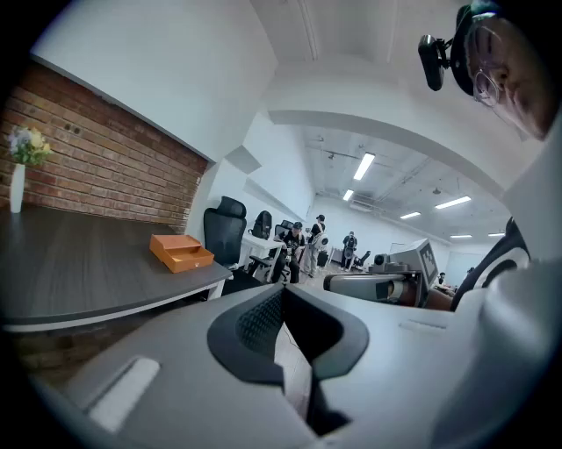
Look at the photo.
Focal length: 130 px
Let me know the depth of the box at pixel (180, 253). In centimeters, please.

57.1

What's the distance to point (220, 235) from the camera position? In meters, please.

1.152

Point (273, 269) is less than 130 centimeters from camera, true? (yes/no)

no

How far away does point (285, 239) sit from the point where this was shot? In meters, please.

2.519

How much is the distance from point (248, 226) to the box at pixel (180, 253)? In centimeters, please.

160.5

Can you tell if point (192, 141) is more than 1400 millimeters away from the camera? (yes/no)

no

